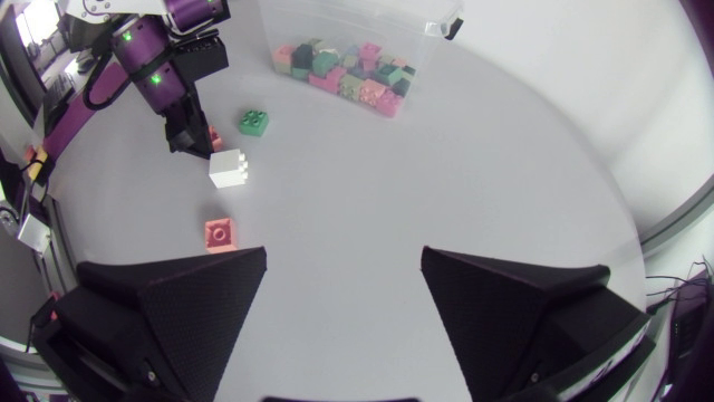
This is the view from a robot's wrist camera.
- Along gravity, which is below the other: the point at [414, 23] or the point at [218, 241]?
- The point at [218, 241].
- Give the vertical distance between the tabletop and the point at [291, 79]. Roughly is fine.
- 0 cm.
